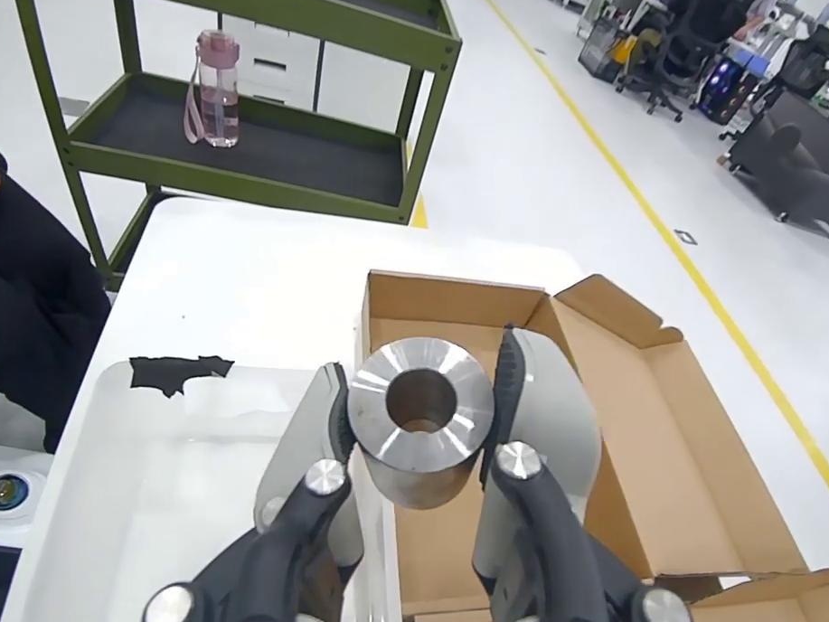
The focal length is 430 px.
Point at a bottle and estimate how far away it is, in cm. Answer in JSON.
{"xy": [217, 50], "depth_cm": 77.5}
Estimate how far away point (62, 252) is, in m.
0.568
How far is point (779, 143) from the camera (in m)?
2.612
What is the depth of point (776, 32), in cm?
336.2
